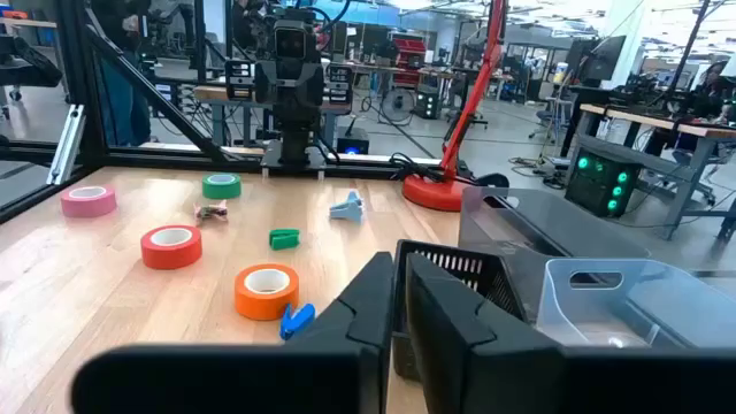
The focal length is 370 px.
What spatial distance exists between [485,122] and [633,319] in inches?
179.37

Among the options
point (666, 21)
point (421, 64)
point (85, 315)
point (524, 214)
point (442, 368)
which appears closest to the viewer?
point (442, 368)

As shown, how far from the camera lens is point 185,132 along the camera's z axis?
0.676 m

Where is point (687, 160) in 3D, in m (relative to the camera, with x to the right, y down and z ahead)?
(2.517, -0.355, 2.906)

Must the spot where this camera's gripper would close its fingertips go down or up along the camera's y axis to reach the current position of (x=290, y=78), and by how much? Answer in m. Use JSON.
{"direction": "up", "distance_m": 0.206}

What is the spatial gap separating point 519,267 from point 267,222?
13.23 inches

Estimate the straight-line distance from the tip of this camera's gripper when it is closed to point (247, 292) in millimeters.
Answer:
270

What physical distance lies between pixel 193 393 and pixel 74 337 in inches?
14.09

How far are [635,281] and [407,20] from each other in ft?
15.421

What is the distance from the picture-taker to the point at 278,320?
1.133 ft

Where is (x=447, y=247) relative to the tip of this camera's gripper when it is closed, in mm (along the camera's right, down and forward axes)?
(75, 26, 286)

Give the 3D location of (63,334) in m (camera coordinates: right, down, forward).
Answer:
(-0.248, 0.105, 0.303)

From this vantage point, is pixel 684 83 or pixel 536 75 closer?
pixel 684 83

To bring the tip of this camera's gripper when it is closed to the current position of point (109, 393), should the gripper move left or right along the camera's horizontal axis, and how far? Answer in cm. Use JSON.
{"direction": "left", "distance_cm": 3.4}

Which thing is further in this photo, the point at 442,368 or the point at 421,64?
the point at 421,64

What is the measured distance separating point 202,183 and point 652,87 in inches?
148.80

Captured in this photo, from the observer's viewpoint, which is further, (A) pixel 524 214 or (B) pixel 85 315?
(A) pixel 524 214

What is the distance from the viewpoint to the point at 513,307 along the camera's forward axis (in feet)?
1.135

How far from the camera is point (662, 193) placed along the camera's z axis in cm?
311.6

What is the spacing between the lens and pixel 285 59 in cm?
54.8

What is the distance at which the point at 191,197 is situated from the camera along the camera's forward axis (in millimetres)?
588

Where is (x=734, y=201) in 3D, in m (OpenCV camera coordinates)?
(2.762, -0.028, 2.786)

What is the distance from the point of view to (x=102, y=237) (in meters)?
0.448

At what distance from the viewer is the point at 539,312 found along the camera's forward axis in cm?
31.5

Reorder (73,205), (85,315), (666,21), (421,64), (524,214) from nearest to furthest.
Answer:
(85,315) < (73,205) < (524,214) < (666,21) < (421,64)

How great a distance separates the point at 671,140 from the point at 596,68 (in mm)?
958

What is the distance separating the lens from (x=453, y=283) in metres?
0.083
